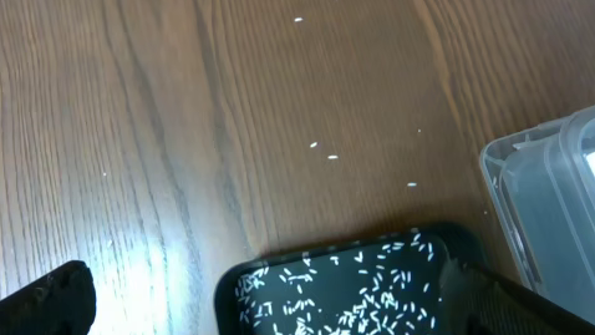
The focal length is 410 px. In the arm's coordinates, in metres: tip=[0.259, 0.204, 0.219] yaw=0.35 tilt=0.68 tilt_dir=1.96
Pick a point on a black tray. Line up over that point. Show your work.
Black tray: at (345, 284)
Spot straight below the gripper: (270, 243)
Offset right in the picture ≈ 0.058 m
Offset up in the picture ≈ -0.030 m
Picture right, in the arm's axes = (cos(yaw), sin(yaw)) = (cos(0.35), sin(0.35)) = (0.939, 0.343)
Picture up, in the arm's axes = (-sin(yaw), cos(yaw)) = (-0.343, 0.939)
Move = offset right × picture right + offset up × picture up = 0.058 × (0.939, 0.343) + (-0.030) × (-0.343, 0.939) = (0.065, -0.008) m
Target = tip + move = (0.259, 0.204) + (0.065, -0.008) = (0.324, 0.196) m
Distance to move = √(0.065² + (-0.008)²) = 0.065 m
Lined up before moving (within 0.02 m)? 0.065 ≥ 0.02, so no
